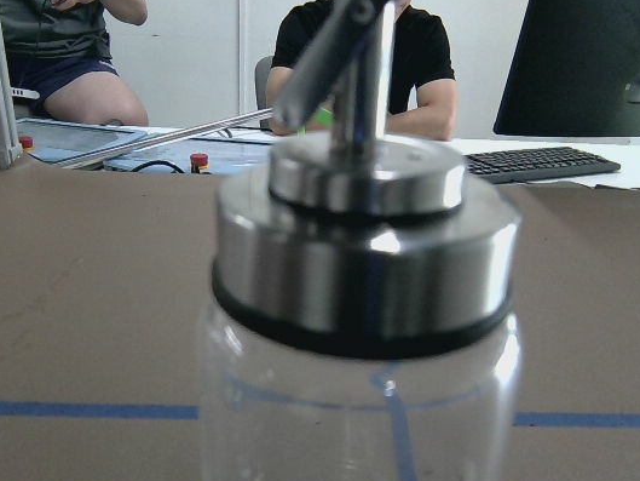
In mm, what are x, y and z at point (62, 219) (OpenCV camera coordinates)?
(-232, -19, 499)

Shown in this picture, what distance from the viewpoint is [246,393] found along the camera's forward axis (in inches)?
3.43

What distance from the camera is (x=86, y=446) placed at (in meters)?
0.26

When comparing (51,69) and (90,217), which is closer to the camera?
(90,217)

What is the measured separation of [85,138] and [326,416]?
107.3 cm

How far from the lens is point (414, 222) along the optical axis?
83 mm

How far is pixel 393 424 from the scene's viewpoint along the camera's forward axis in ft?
0.38

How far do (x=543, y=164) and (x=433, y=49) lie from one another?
426 millimetres

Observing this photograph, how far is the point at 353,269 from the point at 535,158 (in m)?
1.14

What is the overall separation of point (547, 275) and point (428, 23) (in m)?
1.04

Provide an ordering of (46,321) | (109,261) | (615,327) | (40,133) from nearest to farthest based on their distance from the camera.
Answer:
(46,321), (615,327), (109,261), (40,133)

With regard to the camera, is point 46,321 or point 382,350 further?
point 46,321

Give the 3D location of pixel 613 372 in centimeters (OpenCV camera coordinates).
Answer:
(17.4, 7.8, 33.4)

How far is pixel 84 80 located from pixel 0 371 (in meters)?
1.33

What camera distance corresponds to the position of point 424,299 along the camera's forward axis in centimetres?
8.0

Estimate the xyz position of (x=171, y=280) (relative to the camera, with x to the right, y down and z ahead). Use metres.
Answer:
(-0.109, 0.029, 0.407)

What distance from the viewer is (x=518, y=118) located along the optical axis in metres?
0.75

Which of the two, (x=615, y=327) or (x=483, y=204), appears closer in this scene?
(x=483, y=204)

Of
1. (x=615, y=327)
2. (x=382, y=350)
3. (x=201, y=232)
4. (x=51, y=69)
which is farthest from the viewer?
(x=51, y=69)

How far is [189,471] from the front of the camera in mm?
246

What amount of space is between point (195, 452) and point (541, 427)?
0.17 m

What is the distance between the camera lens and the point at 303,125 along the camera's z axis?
88 mm

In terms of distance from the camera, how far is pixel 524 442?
27.6 cm
